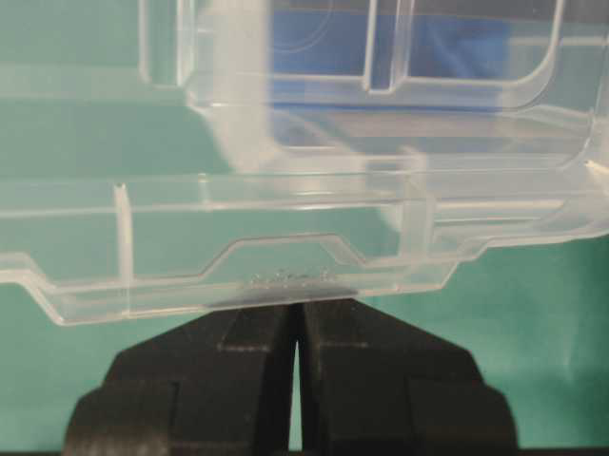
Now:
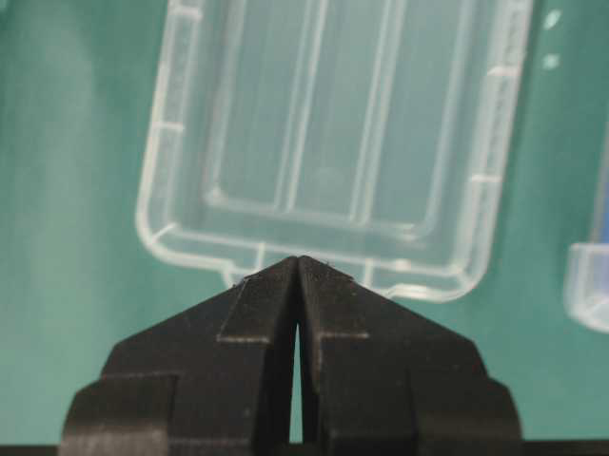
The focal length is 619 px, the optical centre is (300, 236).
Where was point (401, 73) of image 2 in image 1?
out of view
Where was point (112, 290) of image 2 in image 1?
out of view
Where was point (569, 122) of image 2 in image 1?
out of view
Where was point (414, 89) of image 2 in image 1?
out of view
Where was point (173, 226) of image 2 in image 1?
out of view
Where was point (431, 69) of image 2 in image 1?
out of view
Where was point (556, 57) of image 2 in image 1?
out of view
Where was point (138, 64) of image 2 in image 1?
out of view
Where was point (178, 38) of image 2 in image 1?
out of view
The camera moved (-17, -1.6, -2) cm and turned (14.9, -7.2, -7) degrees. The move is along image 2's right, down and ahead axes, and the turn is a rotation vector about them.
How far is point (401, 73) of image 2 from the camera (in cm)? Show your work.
Same point in image 1: out of view, so can't triangulate
Estimated depth ≈ 32.7 cm
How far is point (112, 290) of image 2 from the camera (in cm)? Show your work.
Same point in image 1: out of view, so can't triangulate
Estimated depth ≈ 33.2 cm
